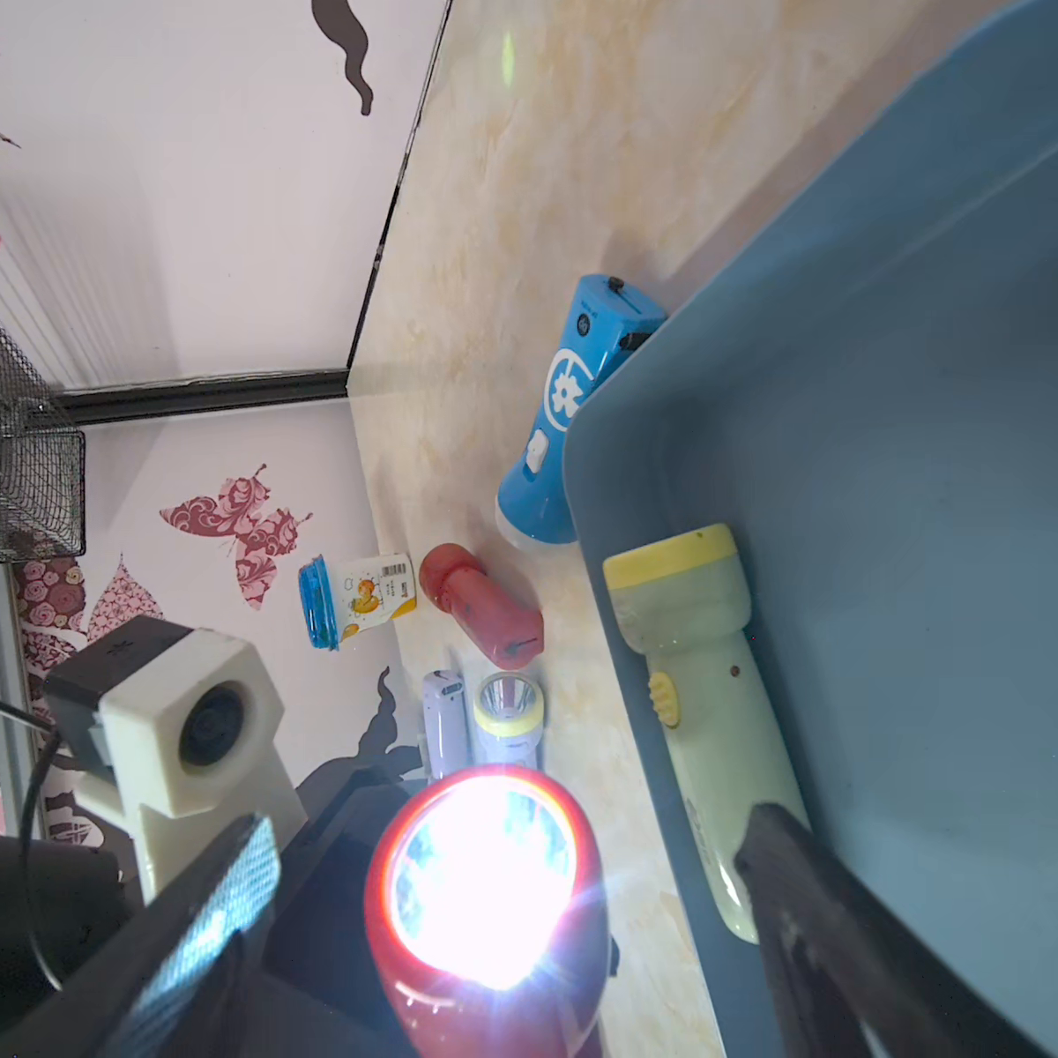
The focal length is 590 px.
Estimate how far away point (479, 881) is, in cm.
11.2
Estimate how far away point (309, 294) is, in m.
0.69
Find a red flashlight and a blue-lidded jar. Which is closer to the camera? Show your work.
Red flashlight: pixel (486, 897), depth ≈ 10.9 cm
Blue-lidded jar: pixel (362, 592), depth ≈ 63.7 cm
Depths: 10.9 < 63.7
Answer: red flashlight
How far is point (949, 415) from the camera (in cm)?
14.5
